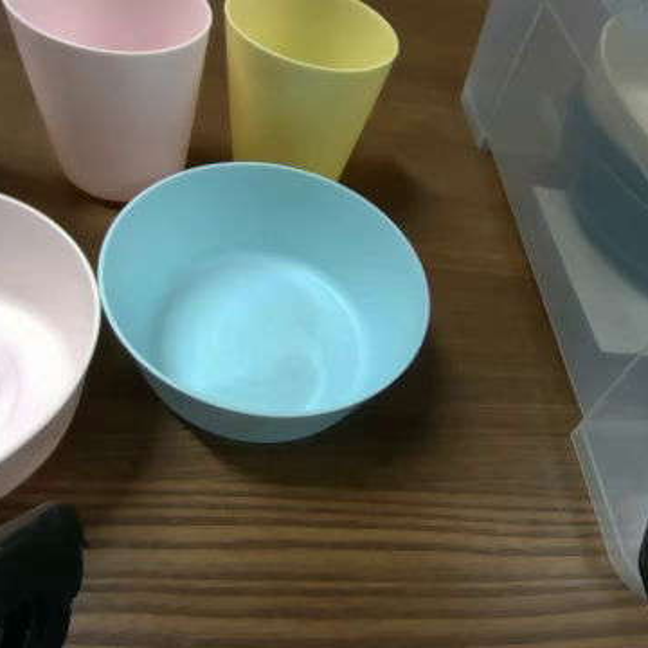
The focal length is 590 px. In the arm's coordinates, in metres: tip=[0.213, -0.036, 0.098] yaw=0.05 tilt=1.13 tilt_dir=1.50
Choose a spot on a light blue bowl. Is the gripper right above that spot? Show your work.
Light blue bowl: pixel (265, 281)
Going straight down, the gripper lands at: (269, 645)
Gap right in the image ≈ -0.017 m
Gap up in the image ≈ 0.146 m
Image right, in the arm's axes = (cos(yaw), sin(yaw)) = (cos(0.05), sin(0.05)) = (0.999, 0.050)
Image up, in the arm's axes = (-sin(yaw), cos(yaw)) = (-0.050, 0.999)
Move = gap right × image right + gap up × image up = -0.017 × (0.999, 0.050) + 0.146 × (-0.050, 0.999) = (-0.024, 0.145) m
Goal = tip + move = (0.213, -0.036) + (-0.024, 0.145) = (0.189, 0.109) m
Length of the move = √((-0.024)² + 0.145²) = 0.147 m
Lined up (within 0.02 m)? 0.147 ≥ 0.02, so no
